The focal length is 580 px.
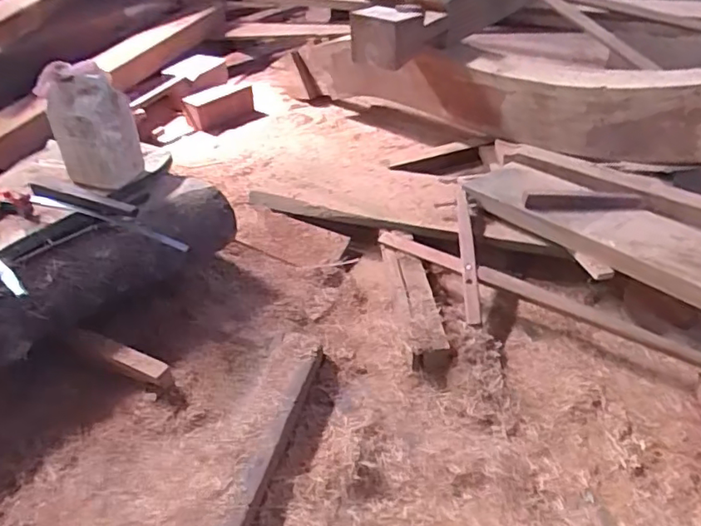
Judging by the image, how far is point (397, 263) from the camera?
2.045 m

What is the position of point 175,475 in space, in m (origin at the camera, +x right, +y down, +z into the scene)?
(-0.461, 0.558, 1.493)

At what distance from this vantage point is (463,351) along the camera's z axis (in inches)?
67.85

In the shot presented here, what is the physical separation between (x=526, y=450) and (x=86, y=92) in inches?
65.82

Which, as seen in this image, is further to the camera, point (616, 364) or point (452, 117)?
point (452, 117)

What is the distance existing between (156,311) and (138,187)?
15.69 inches

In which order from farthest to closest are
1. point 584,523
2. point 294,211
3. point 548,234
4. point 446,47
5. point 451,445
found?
point 446,47 > point 294,211 > point 548,234 > point 451,445 > point 584,523

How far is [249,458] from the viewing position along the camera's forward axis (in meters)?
1.416

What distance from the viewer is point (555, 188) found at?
79.45 inches

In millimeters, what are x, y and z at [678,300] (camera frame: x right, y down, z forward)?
(991, 112, 1782)

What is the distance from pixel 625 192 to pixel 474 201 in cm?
50.2

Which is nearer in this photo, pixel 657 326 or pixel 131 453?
pixel 131 453

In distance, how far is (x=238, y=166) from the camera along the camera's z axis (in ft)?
9.102

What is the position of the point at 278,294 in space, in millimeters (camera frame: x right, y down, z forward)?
(-254, 110, 2030)

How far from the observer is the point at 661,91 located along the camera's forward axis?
205.8cm

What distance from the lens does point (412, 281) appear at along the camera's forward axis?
1958 millimetres

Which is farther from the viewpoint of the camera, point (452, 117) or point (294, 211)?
point (452, 117)

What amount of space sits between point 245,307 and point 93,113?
2.643 feet

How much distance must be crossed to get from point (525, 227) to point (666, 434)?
793mm

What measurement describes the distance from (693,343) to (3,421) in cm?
208.7

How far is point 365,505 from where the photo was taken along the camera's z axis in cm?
140.5

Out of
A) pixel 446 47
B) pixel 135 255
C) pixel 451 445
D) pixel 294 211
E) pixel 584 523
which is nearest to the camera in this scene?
pixel 584 523

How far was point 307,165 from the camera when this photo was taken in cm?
256.6
